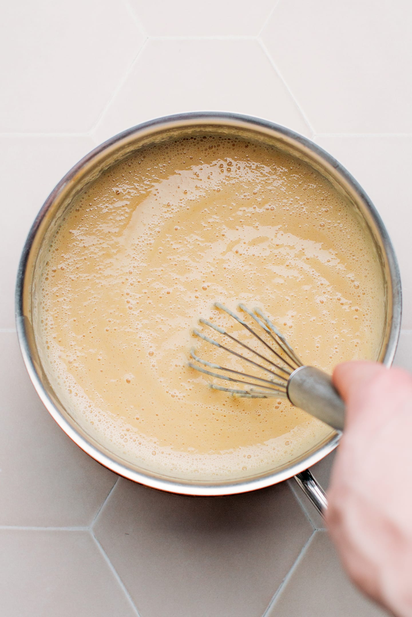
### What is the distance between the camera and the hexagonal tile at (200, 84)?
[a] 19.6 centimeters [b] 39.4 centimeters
[b] 39.4 centimeters

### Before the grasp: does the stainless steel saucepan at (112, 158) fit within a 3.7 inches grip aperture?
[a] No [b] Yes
[a] No

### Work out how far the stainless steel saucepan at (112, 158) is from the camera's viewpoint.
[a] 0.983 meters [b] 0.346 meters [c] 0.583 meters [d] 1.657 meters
[b] 0.346 meters

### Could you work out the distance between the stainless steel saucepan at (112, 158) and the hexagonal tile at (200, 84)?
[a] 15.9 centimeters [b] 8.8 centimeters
[b] 8.8 centimeters

